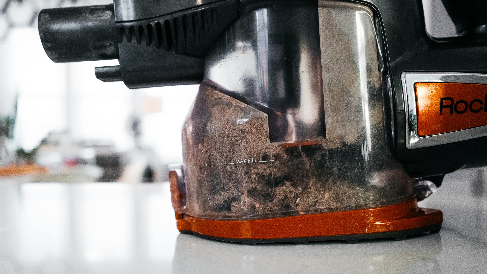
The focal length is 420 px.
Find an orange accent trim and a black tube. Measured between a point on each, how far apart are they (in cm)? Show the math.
Orange accent trim: pixel (319, 224), depth ≈ 19.7 cm
Black tube: pixel (79, 33), depth ≈ 22.7 cm
Difference across the image ≈ 15.8 cm
Depth difference = 22.7 - 19.7 = 3.0 cm
Straight-line distance = √(difference across the image² + depth difference²) = √(15.8² + 3.0²) = 16.1 cm
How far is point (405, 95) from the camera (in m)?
0.199
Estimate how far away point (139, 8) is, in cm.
21.3
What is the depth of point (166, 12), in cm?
21.1
